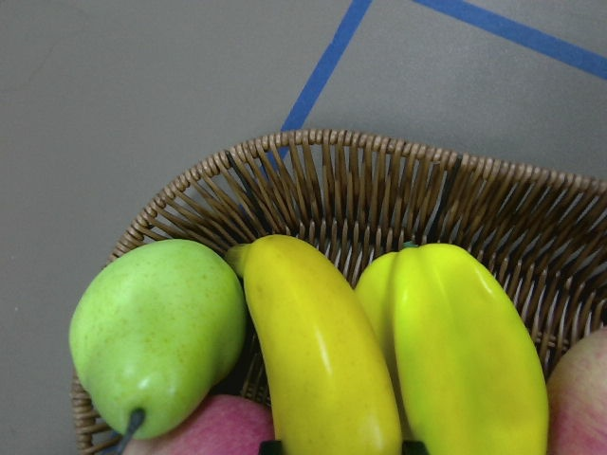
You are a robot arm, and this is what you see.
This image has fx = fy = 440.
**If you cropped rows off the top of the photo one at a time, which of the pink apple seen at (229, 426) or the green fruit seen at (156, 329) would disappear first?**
The green fruit.

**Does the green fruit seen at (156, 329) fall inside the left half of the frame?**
Yes.

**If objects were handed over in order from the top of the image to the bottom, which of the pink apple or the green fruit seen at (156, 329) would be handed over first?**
The green fruit.

